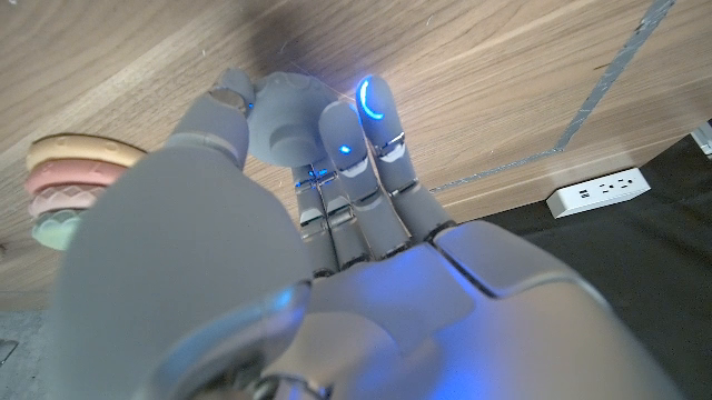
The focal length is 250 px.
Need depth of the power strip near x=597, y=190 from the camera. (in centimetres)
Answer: 49.1 cm
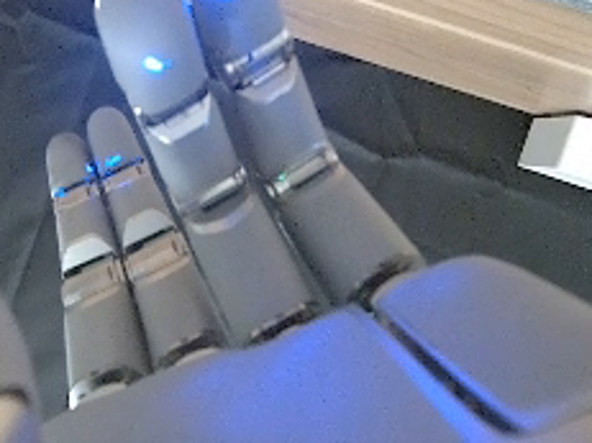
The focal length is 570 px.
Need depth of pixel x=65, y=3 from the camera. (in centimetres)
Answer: 51.6 cm
